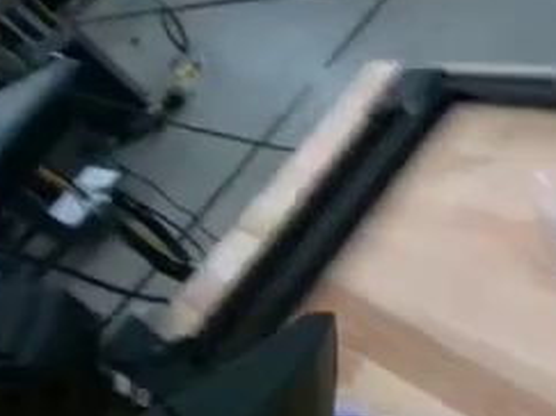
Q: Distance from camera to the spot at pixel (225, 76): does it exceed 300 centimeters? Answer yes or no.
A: Yes.
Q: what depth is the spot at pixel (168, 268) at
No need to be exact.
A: 157 centimeters.
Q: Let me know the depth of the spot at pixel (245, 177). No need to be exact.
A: 296 centimeters.
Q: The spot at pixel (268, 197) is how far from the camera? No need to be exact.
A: 73 centimeters.
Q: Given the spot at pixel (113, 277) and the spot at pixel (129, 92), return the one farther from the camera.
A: The spot at pixel (129, 92).
